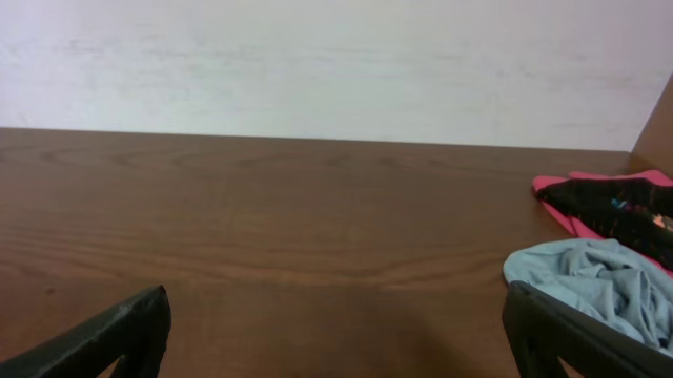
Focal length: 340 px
required lateral move for the light blue garment at (590, 272):
right
approach-axis distance from the jaw tips to the light blue garment at (590, 272):
170 mm
